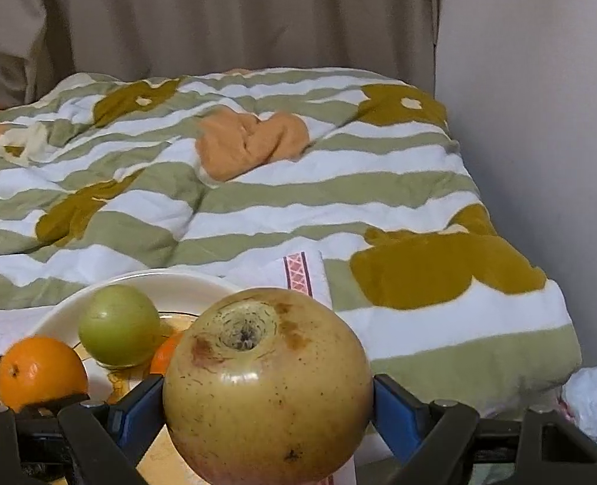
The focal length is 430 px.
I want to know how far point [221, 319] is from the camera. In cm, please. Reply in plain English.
In camera coordinates, point [221, 319] has a depth of 12.1 cm.
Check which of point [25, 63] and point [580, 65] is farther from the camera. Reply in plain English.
From the camera's viewpoint, the farther of point [25, 63] and point [580, 65] is point [25, 63].
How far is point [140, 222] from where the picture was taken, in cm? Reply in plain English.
Point [140, 222] appears at a camera distance of 63.9 cm.
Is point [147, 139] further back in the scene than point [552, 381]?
Yes.
